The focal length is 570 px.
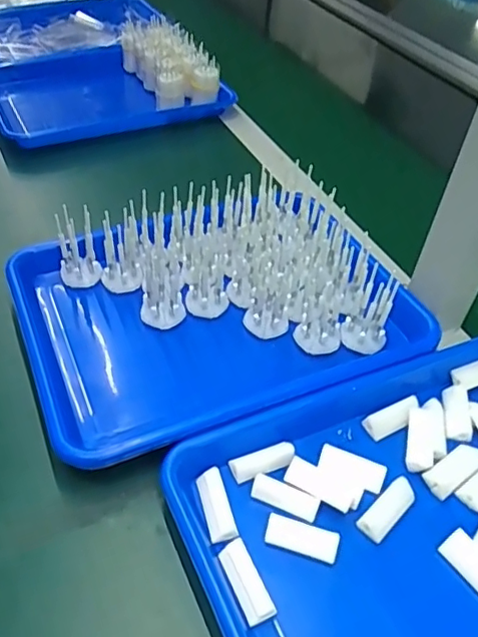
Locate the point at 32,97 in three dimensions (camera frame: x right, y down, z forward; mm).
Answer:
(-328, -351, 873)

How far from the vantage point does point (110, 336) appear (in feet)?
1.666

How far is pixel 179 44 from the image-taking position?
83.0 centimetres

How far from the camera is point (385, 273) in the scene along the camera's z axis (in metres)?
0.477

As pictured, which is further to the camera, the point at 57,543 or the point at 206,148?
the point at 206,148

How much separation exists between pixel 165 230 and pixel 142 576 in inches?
11.94

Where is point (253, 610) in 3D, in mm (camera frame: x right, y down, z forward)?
(8, 173, 343)

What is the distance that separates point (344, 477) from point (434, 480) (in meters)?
0.067

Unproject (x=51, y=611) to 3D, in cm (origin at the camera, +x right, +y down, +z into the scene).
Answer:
(-11.4, 17.7, 34.3)

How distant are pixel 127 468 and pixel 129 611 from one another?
0.304 feet

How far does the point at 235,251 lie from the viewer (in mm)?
553

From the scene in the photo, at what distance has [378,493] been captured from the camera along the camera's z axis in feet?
1.319

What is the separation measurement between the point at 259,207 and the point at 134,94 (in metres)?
0.472

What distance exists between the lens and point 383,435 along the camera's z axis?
446mm

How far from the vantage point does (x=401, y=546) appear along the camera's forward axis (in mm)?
384

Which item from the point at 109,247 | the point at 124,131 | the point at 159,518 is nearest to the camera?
the point at 159,518

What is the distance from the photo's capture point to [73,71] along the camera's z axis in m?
0.890

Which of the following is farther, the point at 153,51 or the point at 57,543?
the point at 153,51

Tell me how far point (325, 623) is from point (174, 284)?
275 mm

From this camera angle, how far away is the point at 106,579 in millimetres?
360

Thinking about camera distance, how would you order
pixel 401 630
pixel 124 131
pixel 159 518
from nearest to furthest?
pixel 401 630
pixel 159 518
pixel 124 131

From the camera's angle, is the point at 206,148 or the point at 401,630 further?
the point at 206,148

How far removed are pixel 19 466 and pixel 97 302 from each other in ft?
0.580
